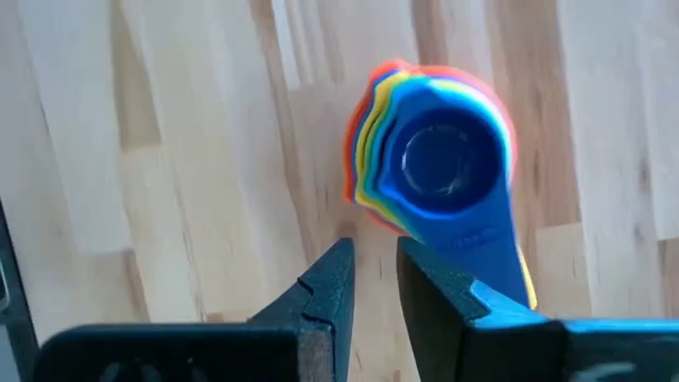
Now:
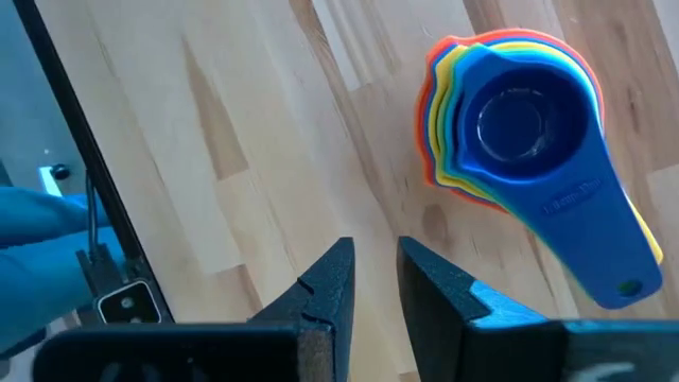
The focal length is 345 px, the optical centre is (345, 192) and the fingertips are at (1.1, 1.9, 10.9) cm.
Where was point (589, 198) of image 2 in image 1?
[488, 242]
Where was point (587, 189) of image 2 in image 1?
[488, 234]
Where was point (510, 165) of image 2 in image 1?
[427, 197]
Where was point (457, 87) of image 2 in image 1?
[392, 112]
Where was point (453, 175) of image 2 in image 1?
[372, 196]
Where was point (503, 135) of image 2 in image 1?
[425, 168]
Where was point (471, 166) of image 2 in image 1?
[390, 191]
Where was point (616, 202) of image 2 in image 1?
[509, 249]
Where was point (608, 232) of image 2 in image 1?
[497, 276]
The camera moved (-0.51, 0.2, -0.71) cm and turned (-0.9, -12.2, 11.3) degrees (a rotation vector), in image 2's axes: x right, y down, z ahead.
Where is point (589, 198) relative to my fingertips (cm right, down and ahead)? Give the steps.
Same point in image 1: (488, 242)
Lens distortion: small
Corrected for the turn = (488, 242) rotated by (0.9, 12.2, -11.3) degrees = (591, 202)
Shift in y = 202 − 198 = 4 px, too small to triangulate
Depth by eye ≈ 15.0 cm
Right of the camera = (x − centre x) × depth / focal length = (589 − 345) × 15.0 / 345 = 10.6 cm
Down from the camera = (y − centre y) × depth / focal length = (198 − 192) × 15.0 / 345 = 0.3 cm
Offset = (right, down, depth) − fingertips = (10.6, 0.3, 15.0) − (1.1, 1.9, 10.9) = (9.5, -1.6, 4.1) cm
Would closing now pinch that exact spot? no
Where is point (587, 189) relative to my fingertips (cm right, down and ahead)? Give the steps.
Same point in image 1: (488, 234)
Lens distortion: small
Corrected for the turn = (488, 234) rotated by (0.9, 12.2, -11.3) degrees = (589, 193)
Shift in y = 193 − 189 = 4 px, too small to triangulate
Depth by eye ≈ 14.9 cm
Right of the camera ≈ 10.6 cm
Down from the camera ≈ -0.1 cm
Offset = (right, down, depth) − fingertips = (10.6, -0.1, 14.9) − (1.1, 1.9, 10.9) = (9.5, -2.0, 4.0) cm
Would closing now pinch that exact spot? no
